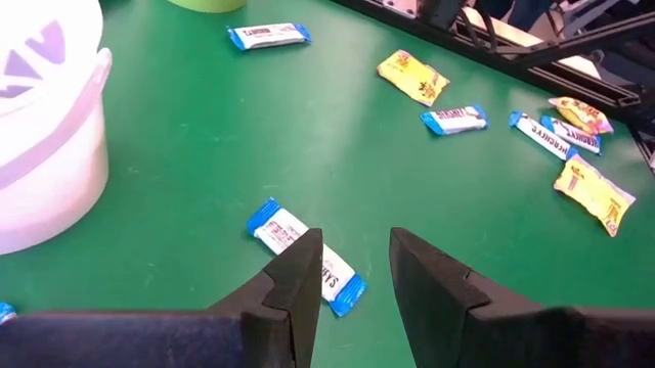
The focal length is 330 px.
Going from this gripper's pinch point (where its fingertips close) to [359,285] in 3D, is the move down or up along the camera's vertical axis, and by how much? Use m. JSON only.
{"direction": "down", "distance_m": 0.052}

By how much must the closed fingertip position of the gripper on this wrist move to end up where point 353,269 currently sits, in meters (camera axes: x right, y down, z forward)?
(0.008, 0.043, 0.139)

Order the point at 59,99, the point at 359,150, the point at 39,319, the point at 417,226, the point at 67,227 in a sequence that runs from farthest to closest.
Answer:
the point at 359,150 > the point at 417,226 > the point at 67,227 > the point at 59,99 > the point at 39,319

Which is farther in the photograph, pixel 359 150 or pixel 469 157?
pixel 469 157

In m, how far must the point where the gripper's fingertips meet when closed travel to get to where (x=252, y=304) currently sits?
0.06

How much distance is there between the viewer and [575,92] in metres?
0.50

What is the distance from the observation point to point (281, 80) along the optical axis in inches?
13.30

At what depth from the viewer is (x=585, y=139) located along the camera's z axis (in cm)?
44.3

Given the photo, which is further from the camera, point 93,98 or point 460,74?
point 460,74

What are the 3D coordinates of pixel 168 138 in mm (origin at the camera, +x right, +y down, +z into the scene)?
(-128, -38, 262)

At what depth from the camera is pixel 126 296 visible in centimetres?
19.4

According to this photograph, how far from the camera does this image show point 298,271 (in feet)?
0.24

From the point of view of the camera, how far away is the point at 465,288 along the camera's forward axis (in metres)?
0.07

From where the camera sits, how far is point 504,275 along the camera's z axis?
287mm

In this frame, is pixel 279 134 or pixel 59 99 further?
pixel 279 134

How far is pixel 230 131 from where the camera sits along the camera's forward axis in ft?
0.93

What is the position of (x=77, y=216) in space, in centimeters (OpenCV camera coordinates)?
(-15.8, 1.9, 20.5)

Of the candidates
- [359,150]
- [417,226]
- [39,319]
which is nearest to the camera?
[39,319]

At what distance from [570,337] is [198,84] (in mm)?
322

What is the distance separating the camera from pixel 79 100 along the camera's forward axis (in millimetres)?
136

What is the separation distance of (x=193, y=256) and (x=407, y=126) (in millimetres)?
248

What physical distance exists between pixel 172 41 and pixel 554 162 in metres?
0.45

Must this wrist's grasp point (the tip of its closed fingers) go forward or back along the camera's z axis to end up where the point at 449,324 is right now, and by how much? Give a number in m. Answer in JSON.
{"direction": "back", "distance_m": 0.044}

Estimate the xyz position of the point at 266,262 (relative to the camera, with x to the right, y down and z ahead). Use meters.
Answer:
(-0.044, 0.053, 0.231)

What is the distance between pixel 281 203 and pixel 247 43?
0.611 feet

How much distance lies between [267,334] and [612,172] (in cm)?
54.7

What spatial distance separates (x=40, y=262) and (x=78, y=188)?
4.9cm
